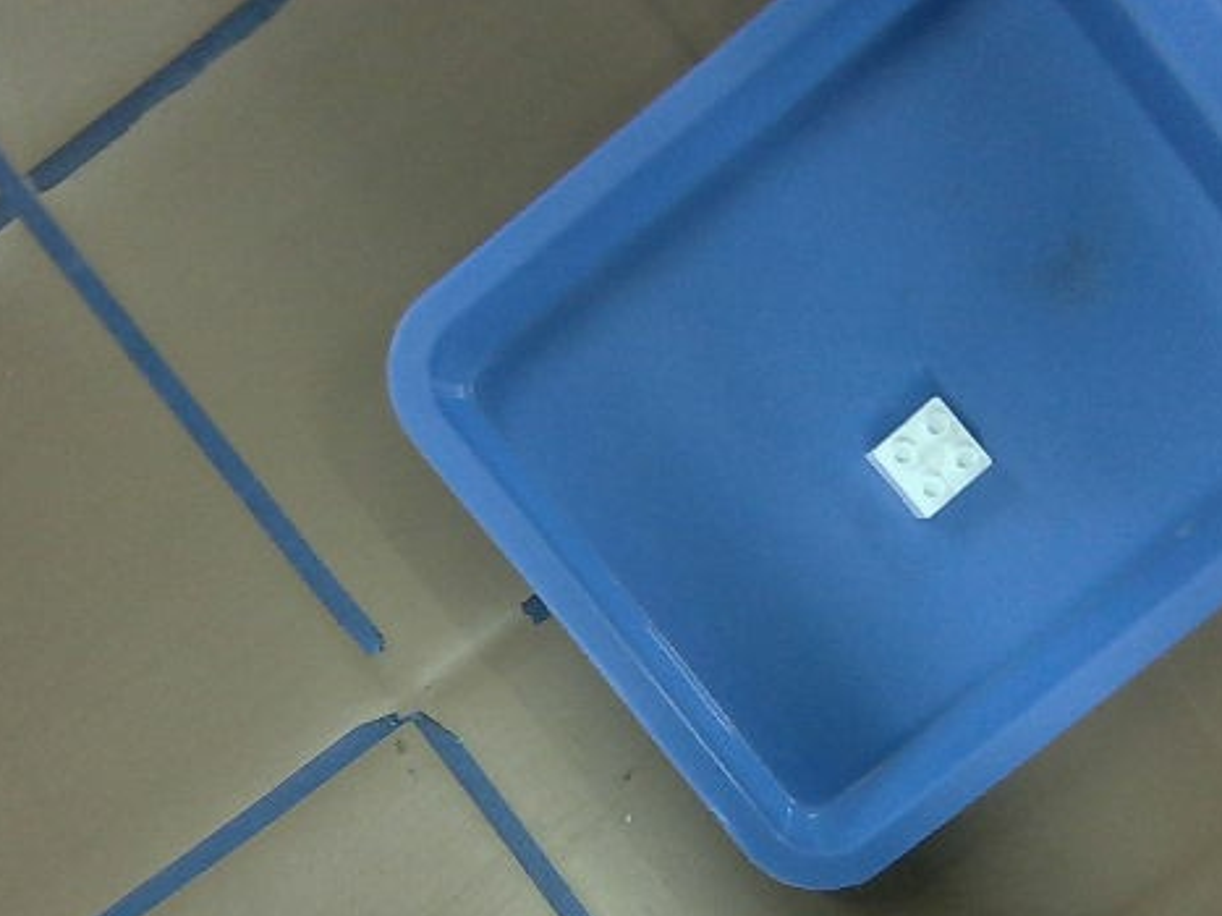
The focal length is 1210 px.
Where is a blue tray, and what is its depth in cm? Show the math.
Position in the image: (1092, 218)
Edge pixels: (707, 61), (1174, 642)
Apparent span = √((1174 − 707)² + (642 − 61)²) = 745 px
True span ≈ 26.9 cm
Distance from the camera = focal length × true span / apparent span = 1210 × 26.9 / 745 = 43.7 cm
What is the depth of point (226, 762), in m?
0.47
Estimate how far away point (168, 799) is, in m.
0.47
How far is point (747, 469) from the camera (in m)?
0.47
